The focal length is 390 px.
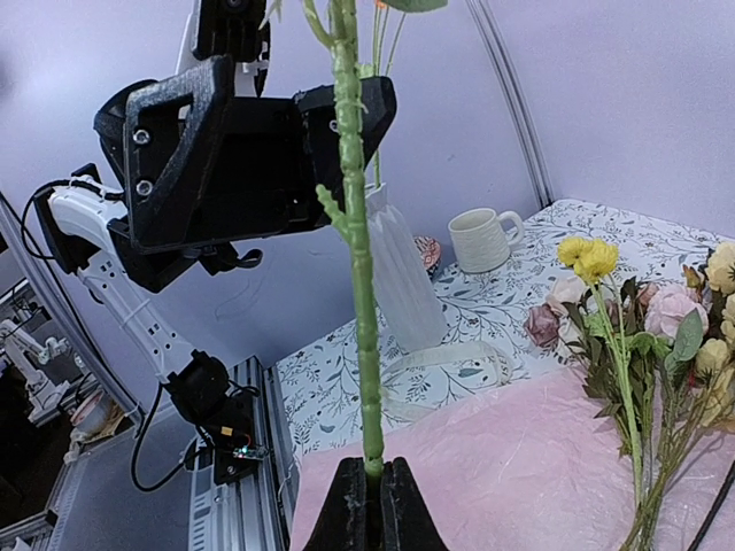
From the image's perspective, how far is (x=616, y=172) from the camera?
608mm

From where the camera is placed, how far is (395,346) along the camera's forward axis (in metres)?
0.595

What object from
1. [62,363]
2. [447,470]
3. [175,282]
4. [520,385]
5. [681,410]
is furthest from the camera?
[62,363]

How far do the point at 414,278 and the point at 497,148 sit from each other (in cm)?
44.7

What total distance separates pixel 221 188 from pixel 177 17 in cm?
60.7

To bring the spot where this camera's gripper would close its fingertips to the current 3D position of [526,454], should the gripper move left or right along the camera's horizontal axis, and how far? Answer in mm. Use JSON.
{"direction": "right", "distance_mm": 151}

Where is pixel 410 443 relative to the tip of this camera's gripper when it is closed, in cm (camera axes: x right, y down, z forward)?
(4.6, 14.0, 31.9)

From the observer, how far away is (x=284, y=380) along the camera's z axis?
0.636 meters

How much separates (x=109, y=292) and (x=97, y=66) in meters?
0.423

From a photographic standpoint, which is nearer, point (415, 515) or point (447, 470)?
point (415, 515)

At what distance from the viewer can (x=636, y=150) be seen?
53.6cm

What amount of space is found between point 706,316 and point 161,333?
642 millimetres

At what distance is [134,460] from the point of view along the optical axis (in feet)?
1.874

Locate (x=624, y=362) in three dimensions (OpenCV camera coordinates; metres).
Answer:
(0.261, 0.091, 0.335)

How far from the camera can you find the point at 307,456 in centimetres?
45.9

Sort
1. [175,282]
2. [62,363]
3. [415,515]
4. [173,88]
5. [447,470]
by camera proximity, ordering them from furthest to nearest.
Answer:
[62,363], [175,282], [447,470], [173,88], [415,515]

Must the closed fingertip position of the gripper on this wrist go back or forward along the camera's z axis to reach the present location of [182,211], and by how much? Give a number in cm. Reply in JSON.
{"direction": "forward", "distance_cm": 3.2}

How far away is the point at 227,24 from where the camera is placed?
0.517 ft

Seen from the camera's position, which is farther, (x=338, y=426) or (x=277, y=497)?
(x=338, y=426)

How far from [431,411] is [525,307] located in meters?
0.215

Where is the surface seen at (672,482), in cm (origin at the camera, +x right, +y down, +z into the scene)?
(25.8, 17.8, 22.9)

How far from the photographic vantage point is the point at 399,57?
26.27 inches

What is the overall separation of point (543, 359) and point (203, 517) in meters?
0.480

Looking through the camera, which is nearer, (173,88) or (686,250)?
(173,88)

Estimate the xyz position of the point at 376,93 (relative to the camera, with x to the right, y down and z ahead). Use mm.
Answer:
(2, -60, 120)

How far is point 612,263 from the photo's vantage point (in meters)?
0.439

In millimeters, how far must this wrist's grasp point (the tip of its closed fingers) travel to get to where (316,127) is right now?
142
